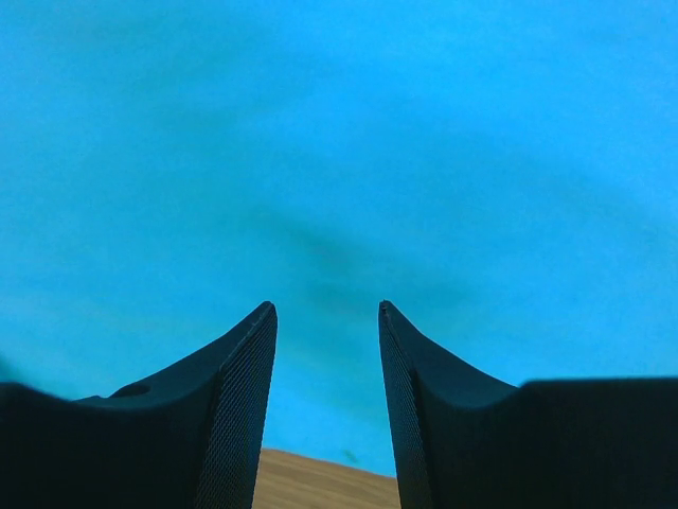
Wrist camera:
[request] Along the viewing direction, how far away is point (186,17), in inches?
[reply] 6 in.
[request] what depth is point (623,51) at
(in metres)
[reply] 0.16 m.
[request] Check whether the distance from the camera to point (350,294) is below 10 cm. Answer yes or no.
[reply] No.
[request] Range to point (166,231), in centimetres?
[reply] 18 cm.
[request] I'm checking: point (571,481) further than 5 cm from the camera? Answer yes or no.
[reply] No.
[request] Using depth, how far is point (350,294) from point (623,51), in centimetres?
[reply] 15 cm.
